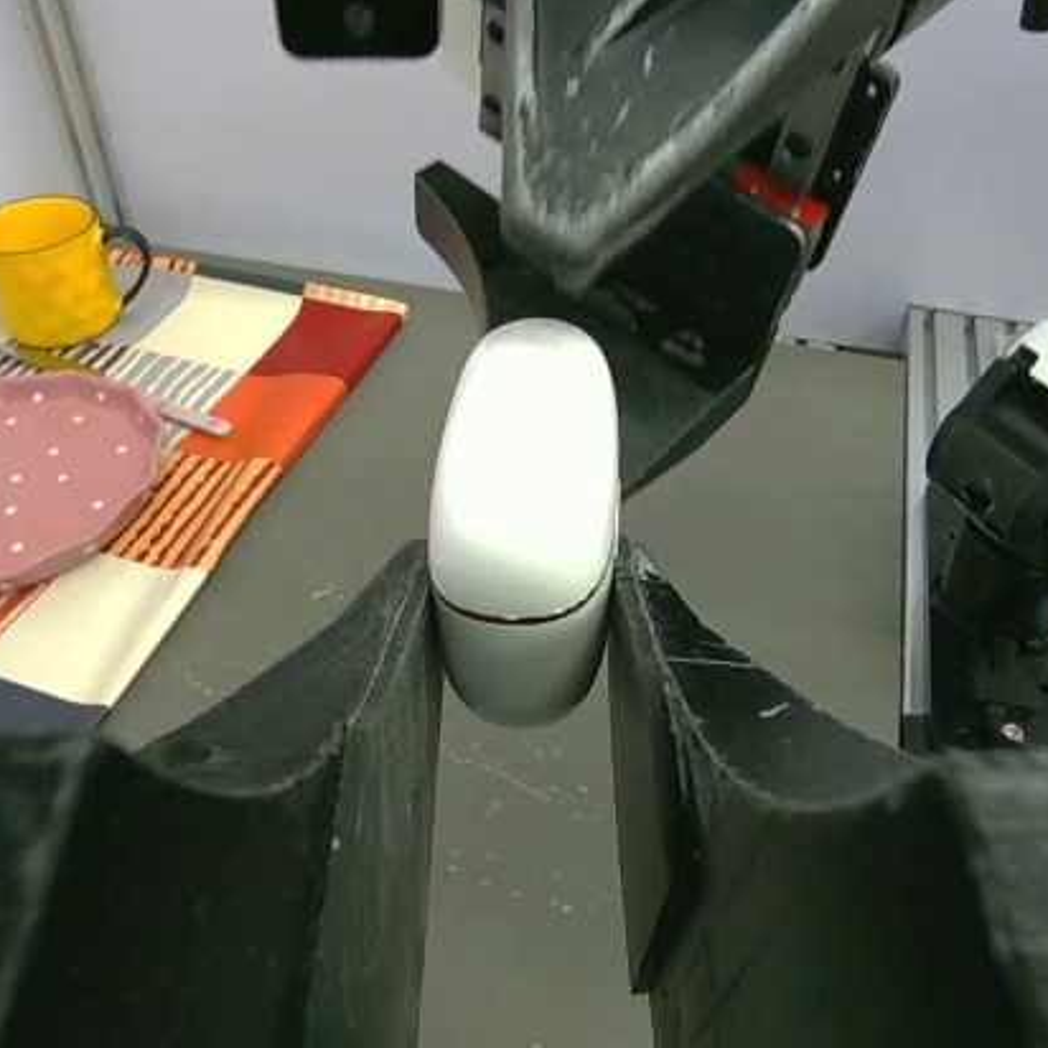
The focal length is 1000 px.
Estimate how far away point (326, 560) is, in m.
0.577
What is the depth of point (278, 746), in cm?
7.6
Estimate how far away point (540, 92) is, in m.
0.130
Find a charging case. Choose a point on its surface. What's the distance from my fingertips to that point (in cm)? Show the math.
Where the fingertips would meet: at (525, 567), depth ~ 14.9 cm
Charging case: at (522, 510), depth ~ 11.3 cm
Forward = object depth - fingertip depth = 11.3 - 14.9 = -3.6 cm
Right of the fingertips ~ -0.1 cm
Down from the fingertips ~ -1.1 cm
Distance = sqrt(forward**2 + right**2 + down**2) = sqrt((-3.6)**2 + (-0.1)**2 + (-1.1)**2) = 3.8 cm
